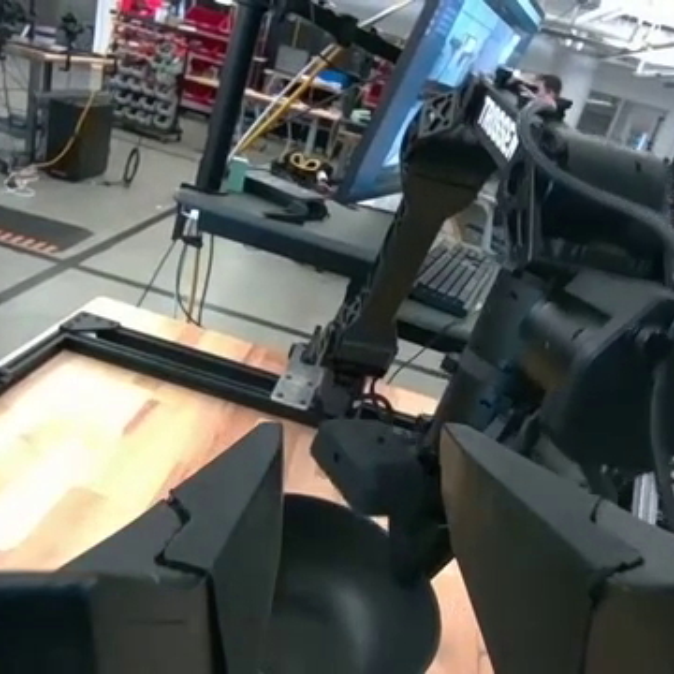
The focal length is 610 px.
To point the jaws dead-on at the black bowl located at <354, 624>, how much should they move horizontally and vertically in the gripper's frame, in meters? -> 0.020 to the right and 0.262 down
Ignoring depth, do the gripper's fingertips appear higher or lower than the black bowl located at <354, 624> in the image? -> higher
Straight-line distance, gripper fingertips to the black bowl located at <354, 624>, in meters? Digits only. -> 0.344
